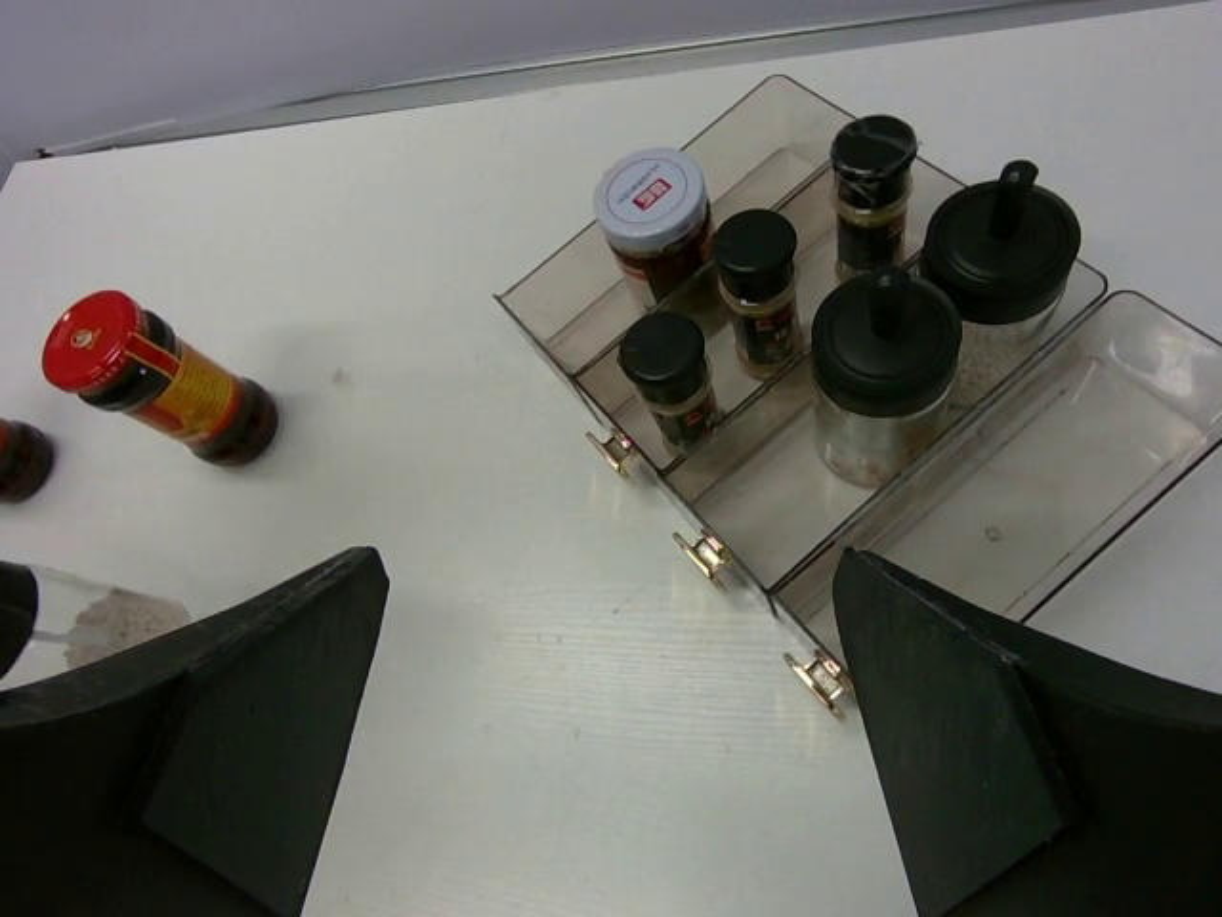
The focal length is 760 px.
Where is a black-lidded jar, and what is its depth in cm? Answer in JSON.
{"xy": [663, 362], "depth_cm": 34.7}
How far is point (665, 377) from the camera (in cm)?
34.5
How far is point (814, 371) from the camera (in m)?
0.338
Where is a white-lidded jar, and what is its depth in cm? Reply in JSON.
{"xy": [652, 199], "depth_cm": 39.7}
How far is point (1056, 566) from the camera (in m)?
0.365
